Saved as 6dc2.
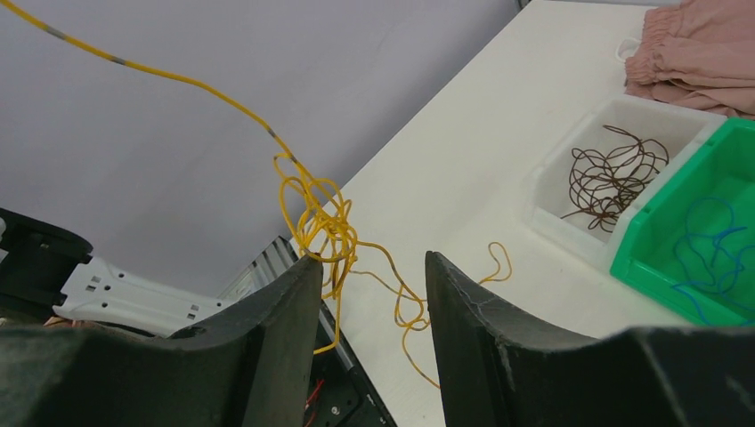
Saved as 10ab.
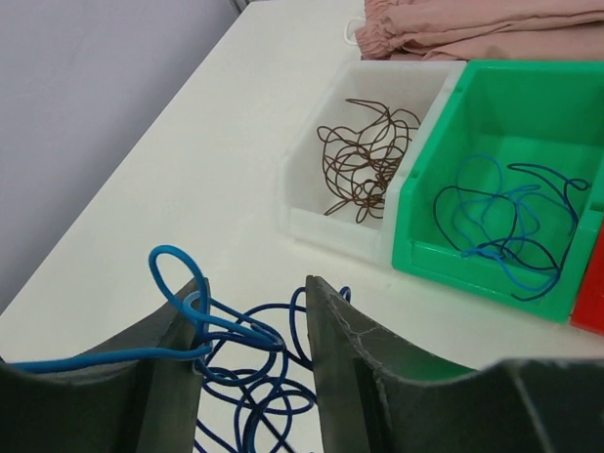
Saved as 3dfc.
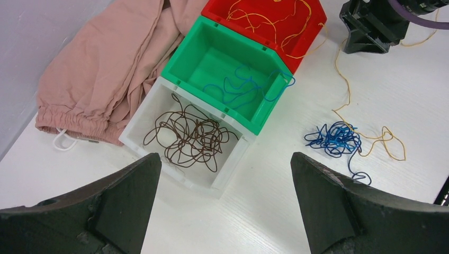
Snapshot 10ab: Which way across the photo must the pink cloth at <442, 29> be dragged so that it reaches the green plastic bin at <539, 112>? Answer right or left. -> Right
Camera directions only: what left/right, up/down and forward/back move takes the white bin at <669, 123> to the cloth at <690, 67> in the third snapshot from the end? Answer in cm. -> Right: 3.3 cm, up: 6.7 cm, forward: 1.3 cm
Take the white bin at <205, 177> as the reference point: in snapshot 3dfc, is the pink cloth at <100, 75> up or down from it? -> Up
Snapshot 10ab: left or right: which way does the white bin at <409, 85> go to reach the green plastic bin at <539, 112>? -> Right
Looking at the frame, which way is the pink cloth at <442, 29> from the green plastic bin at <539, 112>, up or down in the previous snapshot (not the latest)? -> Up
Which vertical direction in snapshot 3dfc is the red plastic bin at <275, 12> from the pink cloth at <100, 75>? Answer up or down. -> Up
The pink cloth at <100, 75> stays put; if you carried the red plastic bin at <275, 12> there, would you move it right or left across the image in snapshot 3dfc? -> Left
